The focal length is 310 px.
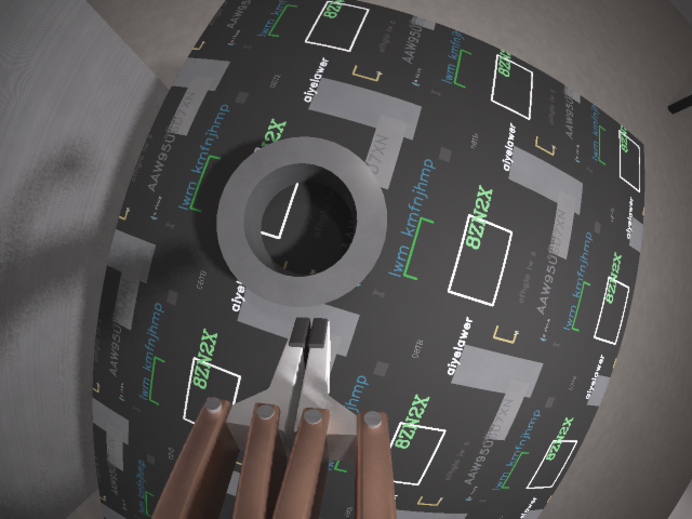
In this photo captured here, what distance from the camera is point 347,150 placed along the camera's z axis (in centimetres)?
20.0

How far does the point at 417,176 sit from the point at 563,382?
10.24 inches

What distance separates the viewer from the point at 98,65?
362 millimetres

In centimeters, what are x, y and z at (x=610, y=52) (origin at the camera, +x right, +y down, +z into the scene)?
(174.8, -136.9, 116.2)

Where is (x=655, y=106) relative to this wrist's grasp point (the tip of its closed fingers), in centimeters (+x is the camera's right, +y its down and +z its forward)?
(217.3, -109.6, 104.9)

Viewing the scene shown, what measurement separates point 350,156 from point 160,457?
347 millimetres

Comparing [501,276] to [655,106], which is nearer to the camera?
[501,276]

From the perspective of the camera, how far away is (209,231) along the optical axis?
0.244 meters

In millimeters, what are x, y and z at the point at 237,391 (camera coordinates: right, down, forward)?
(-95, 116, 242)

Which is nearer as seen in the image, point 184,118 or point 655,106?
point 184,118

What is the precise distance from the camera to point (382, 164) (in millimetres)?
249

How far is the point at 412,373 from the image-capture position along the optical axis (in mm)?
246

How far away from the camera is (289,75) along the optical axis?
249 millimetres

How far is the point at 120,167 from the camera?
550 millimetres

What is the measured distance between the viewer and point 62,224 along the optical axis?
0.420 metres

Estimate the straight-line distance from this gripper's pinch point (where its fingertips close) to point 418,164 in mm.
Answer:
189

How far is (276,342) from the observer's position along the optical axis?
244 millimetres

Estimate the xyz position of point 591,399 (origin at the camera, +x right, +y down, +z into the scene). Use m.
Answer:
(0.284, 0.162, 0.250)

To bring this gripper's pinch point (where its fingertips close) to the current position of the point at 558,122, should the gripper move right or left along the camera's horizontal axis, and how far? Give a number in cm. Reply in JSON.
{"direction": "right", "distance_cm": 24.2}

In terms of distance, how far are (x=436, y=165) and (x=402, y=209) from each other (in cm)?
5.0

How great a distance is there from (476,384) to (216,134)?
326mm

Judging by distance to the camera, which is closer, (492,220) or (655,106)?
(492,220)

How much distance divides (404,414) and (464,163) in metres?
0.228

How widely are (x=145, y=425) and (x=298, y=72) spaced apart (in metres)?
0.382
